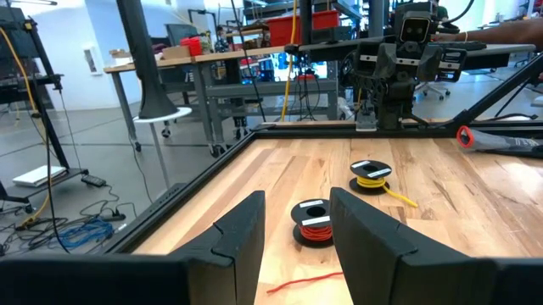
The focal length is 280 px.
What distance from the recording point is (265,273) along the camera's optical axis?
1.041ft

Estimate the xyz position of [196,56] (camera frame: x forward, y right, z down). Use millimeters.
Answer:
(2472, -697, -894)

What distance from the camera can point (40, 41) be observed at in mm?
2079

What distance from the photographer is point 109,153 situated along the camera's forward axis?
3295 millimetres

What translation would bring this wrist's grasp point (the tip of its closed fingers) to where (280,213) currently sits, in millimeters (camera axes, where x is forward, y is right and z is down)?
(321, 0, 73)

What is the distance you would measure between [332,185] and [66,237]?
6.380 feet

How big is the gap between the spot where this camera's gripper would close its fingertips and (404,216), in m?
0.339

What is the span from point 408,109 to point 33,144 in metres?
4.449

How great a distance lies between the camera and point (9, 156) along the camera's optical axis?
10.366 feet

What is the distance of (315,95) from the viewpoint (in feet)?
8.005

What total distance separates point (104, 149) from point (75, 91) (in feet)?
8.678

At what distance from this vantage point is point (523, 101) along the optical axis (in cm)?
318.9

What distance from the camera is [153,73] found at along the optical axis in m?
1.799

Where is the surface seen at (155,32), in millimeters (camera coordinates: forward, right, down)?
(4722, -2042, -2125)

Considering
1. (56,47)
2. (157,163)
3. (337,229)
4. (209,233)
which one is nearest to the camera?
(209,233)

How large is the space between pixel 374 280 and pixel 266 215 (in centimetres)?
36.7

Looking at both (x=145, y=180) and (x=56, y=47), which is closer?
(x=145, y=180)

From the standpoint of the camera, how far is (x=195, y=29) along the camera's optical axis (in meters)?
4.290

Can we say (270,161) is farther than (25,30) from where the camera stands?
No

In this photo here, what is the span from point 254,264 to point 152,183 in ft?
8.290

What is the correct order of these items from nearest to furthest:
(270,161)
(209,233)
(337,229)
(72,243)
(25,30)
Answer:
1. (209,233)
2. (337,229)
3. (270,161)
4. (72,243)
5. (25,30)

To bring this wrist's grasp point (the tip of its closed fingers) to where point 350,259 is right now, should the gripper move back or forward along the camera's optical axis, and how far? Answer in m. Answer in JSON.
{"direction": "back", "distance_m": 0.026}

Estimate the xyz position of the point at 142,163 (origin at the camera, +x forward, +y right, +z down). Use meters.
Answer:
(2.863, -1.367, 0.082)

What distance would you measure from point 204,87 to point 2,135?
10.299 feet

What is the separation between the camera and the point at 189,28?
4.265m

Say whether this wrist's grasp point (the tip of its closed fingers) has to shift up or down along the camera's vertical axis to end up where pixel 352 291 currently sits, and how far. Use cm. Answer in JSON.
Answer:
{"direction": "down", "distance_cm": 2.2}

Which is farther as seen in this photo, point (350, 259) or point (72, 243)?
point (72, 243)
